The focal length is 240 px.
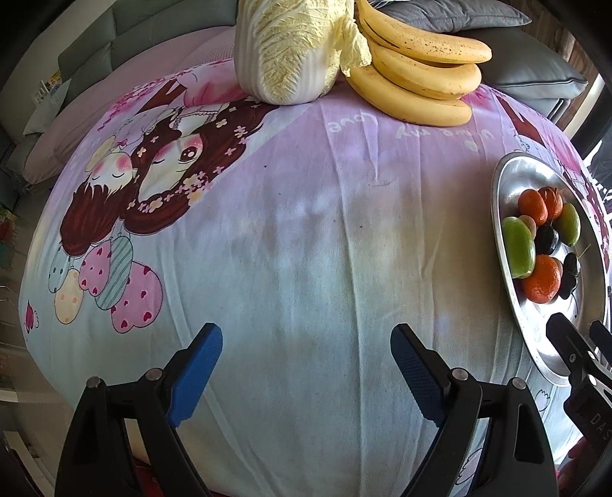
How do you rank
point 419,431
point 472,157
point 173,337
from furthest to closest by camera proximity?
point 472,157 → point 173,337 → point 419,431

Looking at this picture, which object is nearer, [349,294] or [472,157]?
[349,294]

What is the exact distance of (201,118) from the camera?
8.78 inches

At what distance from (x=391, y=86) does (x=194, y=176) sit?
217 millimetres

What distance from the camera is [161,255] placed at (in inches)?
6.72

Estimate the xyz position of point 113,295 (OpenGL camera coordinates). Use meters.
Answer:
(-0.177, -0.030, -0.163)

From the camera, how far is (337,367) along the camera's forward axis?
136 mm

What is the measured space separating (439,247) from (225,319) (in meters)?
0.16

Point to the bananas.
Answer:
(417, 73)

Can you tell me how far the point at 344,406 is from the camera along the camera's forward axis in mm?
127

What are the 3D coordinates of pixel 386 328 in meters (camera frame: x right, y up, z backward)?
(0.053, -0.042, -0.141)

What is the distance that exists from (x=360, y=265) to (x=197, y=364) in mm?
117

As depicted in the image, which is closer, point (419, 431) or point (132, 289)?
point (419, 431)

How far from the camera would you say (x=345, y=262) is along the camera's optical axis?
0.16 meters

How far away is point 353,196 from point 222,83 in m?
0.28

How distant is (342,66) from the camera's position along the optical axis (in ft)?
0.47

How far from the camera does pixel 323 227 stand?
0.548 feet

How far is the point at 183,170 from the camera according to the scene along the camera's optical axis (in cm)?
20.0
